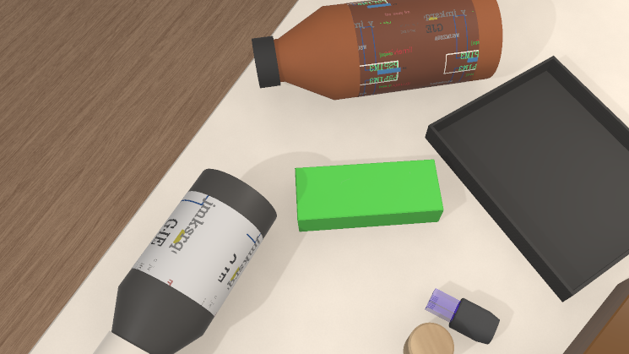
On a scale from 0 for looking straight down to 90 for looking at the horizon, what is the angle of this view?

29 degrees

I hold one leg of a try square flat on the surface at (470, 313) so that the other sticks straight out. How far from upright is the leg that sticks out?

1 degree

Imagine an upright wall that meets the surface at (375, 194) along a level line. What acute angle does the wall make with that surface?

90 degrees

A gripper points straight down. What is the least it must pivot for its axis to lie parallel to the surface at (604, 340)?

90 degrees

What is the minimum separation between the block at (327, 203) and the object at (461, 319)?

4.3 cm

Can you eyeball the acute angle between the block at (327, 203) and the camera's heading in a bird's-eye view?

90 degrees

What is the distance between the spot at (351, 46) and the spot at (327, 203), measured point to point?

9.2 cm

